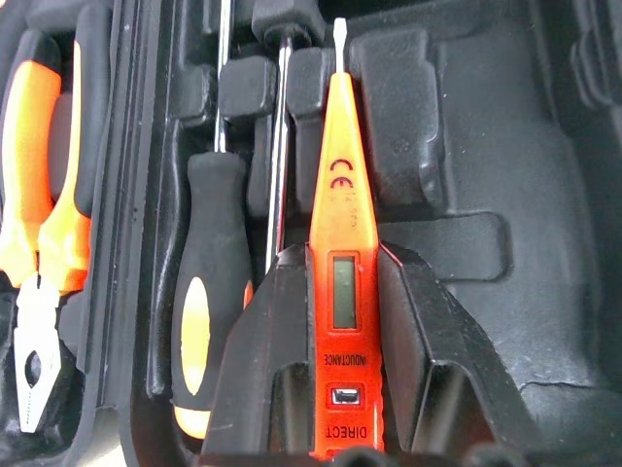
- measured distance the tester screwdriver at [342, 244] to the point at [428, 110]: 0.042 meters.
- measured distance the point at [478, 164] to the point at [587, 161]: 0.025 meters.
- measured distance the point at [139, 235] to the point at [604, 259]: 0.124 meters.
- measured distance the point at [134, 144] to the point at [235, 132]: 0.031 meters.
